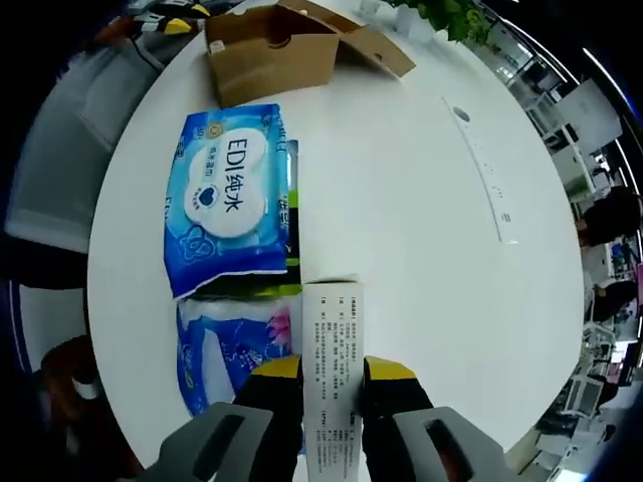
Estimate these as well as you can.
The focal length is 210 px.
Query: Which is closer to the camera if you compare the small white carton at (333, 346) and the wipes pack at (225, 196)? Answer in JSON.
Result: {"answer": "small white carton"}
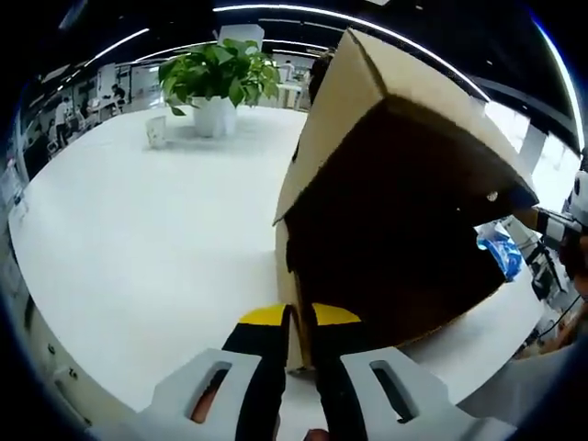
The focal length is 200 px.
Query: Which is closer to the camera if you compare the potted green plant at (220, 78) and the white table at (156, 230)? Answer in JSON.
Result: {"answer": "white table"}
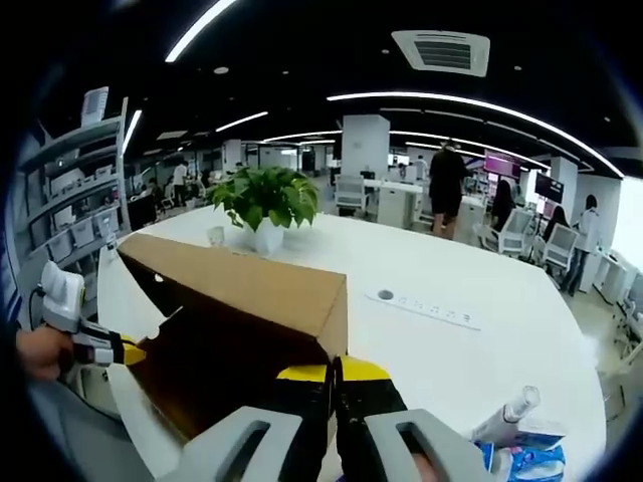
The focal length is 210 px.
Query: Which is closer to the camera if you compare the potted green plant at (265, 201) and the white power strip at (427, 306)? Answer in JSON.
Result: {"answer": "white power strip"}
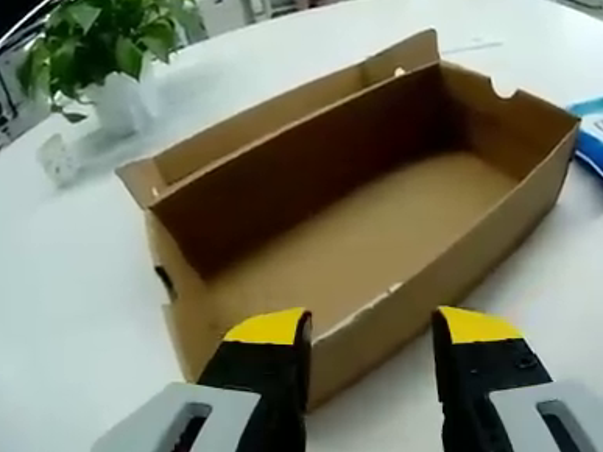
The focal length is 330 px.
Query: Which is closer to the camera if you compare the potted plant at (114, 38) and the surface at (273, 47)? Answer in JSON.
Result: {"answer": "potted plant at (114, 38)"}
